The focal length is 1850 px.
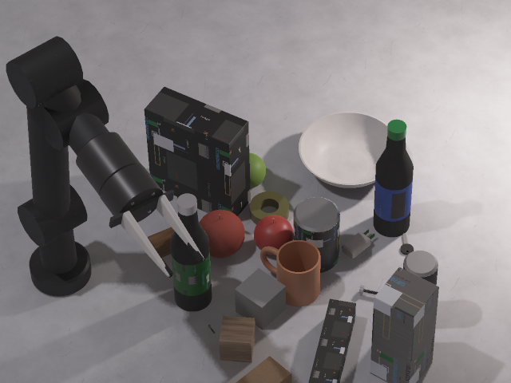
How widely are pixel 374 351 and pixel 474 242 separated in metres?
0.326

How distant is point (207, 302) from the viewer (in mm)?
2932

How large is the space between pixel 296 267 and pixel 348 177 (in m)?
0.227

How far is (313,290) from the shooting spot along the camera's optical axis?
2.919m

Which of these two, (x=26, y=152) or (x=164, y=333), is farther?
(x=26, y=152)

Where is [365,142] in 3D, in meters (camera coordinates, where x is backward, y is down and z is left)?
(-3.160, -0.084, -0.188)

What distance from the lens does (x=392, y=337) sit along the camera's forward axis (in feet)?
9.006

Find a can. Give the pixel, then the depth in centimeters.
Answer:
(318, 228), 290.0 centimeters

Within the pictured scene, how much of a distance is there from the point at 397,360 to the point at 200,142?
1.573 feet

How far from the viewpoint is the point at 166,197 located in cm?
259.1

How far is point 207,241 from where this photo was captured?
284.2 cm

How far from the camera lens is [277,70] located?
10.815 ft

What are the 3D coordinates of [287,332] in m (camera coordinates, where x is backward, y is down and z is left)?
(-2.902, 0.221, -0.050)

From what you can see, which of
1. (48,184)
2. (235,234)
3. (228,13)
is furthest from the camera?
(228,13)

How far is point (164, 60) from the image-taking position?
10.889ft

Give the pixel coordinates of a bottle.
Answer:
(394, 184)

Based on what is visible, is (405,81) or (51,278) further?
(405,81)

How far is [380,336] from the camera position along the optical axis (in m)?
2.763

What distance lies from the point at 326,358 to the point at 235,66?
0.699 meters
